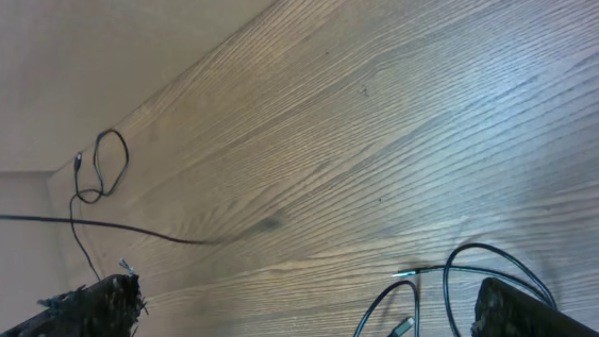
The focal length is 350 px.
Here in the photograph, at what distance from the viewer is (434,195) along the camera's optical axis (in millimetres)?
405

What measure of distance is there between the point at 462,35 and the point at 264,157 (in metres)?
0.318

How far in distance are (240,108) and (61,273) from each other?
0.748m

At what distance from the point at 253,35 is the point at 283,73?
88 mm

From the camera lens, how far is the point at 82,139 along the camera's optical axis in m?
0.796

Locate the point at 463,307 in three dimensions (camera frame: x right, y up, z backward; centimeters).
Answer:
(19.1, -16.2, -39.4)

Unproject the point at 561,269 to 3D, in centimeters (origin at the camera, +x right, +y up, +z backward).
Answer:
(26.7, -10.3, -34.1)

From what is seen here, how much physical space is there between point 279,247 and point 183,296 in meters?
0.263

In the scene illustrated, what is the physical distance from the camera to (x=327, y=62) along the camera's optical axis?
475 mm

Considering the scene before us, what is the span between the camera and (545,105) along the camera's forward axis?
0.341 metres

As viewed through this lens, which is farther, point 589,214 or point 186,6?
point 186,6

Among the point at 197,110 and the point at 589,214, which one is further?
the point at 197,110

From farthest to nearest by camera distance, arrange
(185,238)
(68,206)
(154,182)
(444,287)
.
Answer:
1. (68,206)
2. (154,182)
3. (185,238)
4. (444,287)

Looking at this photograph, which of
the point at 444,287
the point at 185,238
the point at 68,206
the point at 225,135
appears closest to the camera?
the point at 444,287

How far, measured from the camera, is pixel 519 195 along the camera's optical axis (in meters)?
0.357

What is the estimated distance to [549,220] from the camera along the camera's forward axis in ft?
1.130

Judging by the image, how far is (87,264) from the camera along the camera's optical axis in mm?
866

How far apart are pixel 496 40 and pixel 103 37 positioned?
508 mm

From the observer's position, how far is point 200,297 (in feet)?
2.103

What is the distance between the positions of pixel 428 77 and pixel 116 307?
1.312ft

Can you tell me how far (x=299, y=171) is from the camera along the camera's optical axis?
50.9cm

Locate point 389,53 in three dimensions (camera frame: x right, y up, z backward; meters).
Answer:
(0.113, 0.144, -0.427)

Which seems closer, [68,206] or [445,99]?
[445,99]
